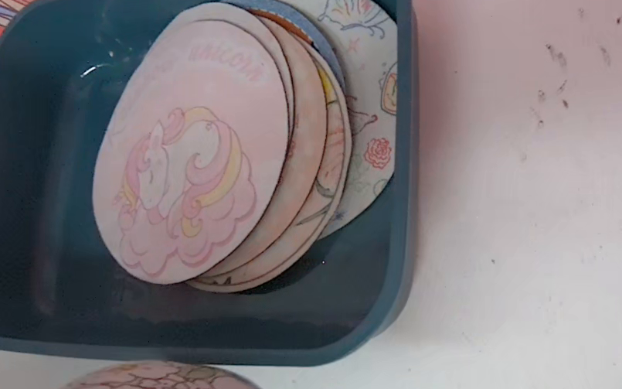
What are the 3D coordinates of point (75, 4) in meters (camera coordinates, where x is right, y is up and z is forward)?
(-0.178, 0.136, 0.432)

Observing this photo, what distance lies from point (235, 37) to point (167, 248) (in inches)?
5.73

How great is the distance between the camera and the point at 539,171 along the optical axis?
0.295 meters

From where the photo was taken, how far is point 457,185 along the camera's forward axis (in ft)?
1.039

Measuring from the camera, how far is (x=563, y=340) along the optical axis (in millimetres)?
265

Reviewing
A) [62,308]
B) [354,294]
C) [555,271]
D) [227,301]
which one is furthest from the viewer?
[62,308]

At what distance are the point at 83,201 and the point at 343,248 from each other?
242mm

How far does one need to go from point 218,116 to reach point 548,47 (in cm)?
22.2

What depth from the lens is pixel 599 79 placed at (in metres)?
0.293

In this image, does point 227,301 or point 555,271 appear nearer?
point 555,271

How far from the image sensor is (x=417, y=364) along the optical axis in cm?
29.8

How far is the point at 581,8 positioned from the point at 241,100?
227 millimetres

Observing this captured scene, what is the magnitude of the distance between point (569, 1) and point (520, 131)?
8.6 centimetres

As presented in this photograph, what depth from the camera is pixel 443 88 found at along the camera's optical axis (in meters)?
0.339

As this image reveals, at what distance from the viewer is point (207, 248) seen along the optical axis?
13.68 inches

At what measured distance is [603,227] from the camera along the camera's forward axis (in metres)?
0.270

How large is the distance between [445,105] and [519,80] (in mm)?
49

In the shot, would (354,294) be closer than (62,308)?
Yes

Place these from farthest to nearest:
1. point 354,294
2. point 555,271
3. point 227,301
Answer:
point 227,301
point 354,294
point 555,271

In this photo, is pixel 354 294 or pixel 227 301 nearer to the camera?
pixel 354 294

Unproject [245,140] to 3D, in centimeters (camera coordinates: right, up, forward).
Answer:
(-4.1, 3.3, 35.6)

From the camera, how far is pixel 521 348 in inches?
10.78

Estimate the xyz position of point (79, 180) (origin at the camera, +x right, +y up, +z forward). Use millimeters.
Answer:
(-192, 10, 467)
